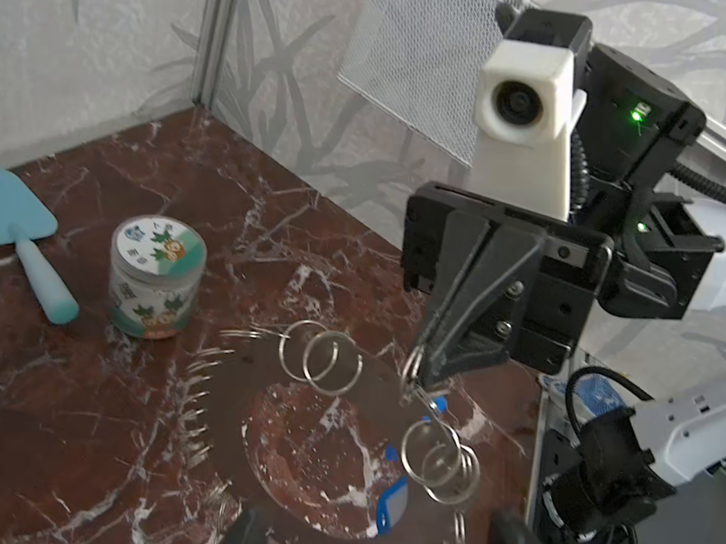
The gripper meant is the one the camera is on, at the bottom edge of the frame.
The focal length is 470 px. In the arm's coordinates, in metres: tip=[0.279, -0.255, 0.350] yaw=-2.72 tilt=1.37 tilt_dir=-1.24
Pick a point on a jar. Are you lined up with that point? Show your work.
Jar: at (156, 245)
Going straight down, the gripper lands: below the picture
Error right in the picture: about -0.124 m
Error up in the picture: about 0.323 m
Picture right, in the arm's axes = (cos(yaw), sin(yaw)) = (cos(-2.72), sin(-2.72)) = (-0.912, -0.409)
Picture up, in the arm's axes = (-sin(yaw), cos(yaw)) = (0.409, -0.912)
Move = error right * picture right + error up * picture up = -0.124 * (-0.912, -0.409) + 0.323 * (0.409, -0.912) = (0.245, -0.244) m
New position = tip + move = (0.279, -0.255) + (0.245, -0.244) = (0.524, -0.499) m
Distance to move = sqrt(0.245^2 + (-0.244)^2) = 0.346 m
Lined up (within 0.02 m)? 0.346 >= 0.02, so no
